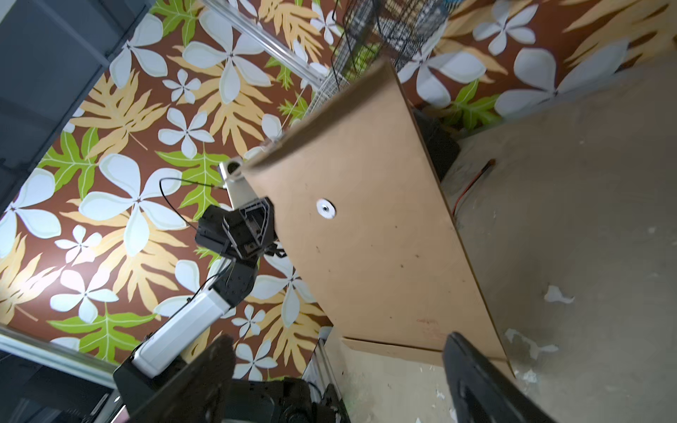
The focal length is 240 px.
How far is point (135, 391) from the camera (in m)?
0.40
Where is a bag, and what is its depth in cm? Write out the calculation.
Position in the image: (370, 249)
Edges: (312, 113), (440, 364)
Apparent size = sqrt((440 - 312)^2 + (364 - 113)^2) = 282 px
Real size: about 29.6 cm
Distance from the camera = focal length * real size / apparent size = 240 * 29.6 / 282 = 25.2 cm
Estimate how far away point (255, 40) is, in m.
0.77
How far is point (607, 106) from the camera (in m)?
0.35
